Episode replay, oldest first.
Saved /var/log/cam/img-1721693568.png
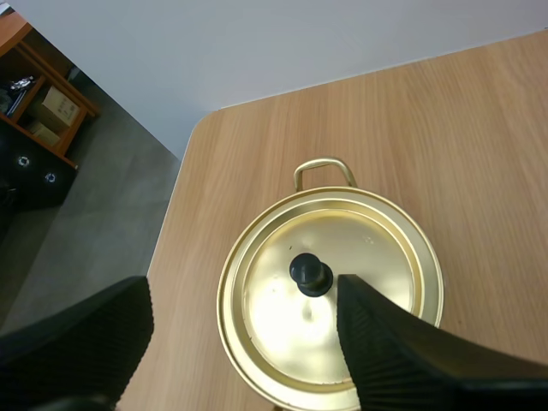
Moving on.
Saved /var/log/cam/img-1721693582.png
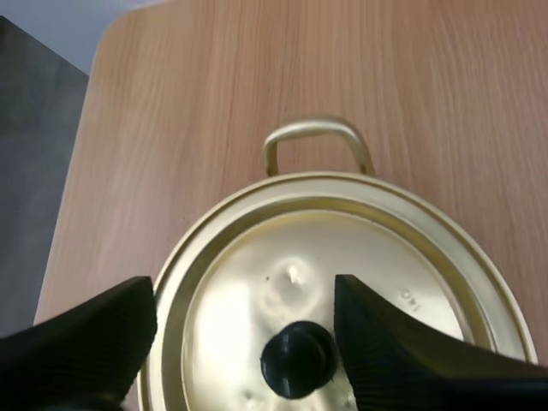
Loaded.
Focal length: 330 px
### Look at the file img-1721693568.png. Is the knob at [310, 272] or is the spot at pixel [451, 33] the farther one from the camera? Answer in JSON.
{"answer": "spot at pixel [451, 33]"}

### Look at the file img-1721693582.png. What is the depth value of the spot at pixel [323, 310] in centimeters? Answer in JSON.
{"answer_cm": 14.7}

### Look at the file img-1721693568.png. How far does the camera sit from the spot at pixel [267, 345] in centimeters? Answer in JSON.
{"answer_cm": 24.4}

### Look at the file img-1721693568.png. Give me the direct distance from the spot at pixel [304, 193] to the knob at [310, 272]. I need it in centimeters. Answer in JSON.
{"answer_cm": 8.7}

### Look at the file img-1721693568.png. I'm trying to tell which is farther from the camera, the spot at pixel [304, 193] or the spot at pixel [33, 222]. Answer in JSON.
{"answer": "spot at pixel [33, 222]"}

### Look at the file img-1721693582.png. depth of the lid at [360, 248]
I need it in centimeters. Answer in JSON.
{"answer_cm": 15.2}

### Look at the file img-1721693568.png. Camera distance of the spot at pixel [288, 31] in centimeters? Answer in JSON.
{"answer_cm": 40.9}

